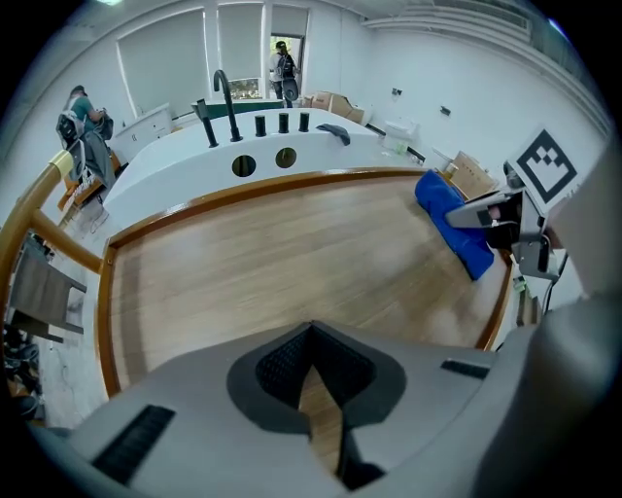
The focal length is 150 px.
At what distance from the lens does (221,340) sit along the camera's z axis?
9.3 cm

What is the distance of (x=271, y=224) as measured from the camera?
144 millimetres

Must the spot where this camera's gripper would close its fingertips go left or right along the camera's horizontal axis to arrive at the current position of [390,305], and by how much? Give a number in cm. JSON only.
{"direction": "right", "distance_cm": 6.6}

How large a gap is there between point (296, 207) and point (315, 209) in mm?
20

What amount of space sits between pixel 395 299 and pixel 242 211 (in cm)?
17.8

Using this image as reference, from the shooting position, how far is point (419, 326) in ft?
0.375

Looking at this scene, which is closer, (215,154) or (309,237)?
(309,237)

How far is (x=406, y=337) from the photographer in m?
0.109

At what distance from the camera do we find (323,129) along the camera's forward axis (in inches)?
23.78

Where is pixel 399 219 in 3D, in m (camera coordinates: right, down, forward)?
(0.116, -0.040, 0.171)

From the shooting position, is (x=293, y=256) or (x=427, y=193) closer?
(x=293, y=256)

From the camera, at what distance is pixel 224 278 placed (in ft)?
0.376

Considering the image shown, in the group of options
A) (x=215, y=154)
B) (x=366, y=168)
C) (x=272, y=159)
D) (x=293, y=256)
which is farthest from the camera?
(x=272, y=159)

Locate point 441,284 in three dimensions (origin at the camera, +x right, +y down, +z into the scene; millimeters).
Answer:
(154, 40, 137)

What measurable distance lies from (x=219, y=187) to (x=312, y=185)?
0.615m

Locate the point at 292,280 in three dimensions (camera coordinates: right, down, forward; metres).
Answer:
(-0.016, 0.026, 0.122)

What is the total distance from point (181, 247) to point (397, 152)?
3.132 m

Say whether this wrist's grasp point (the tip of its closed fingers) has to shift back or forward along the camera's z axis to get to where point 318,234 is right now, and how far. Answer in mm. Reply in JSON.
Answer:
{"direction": "forward", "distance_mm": 35}

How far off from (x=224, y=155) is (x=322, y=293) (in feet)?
2.157

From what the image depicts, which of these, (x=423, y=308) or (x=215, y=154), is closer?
(x=423, y=308)

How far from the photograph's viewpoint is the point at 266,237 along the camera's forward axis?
136 mm

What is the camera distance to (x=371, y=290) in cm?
12.6

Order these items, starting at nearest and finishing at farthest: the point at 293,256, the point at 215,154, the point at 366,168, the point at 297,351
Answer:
1. the point at 297,351
2. the point at 293,256
3. the point at 366,168
4. the point at 215,154

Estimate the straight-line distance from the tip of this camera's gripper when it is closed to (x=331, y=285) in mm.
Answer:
29

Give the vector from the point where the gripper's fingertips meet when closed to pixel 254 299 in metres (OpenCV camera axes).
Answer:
(-0.054, -0.014, 0.001)

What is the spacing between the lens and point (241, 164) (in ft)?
1.810
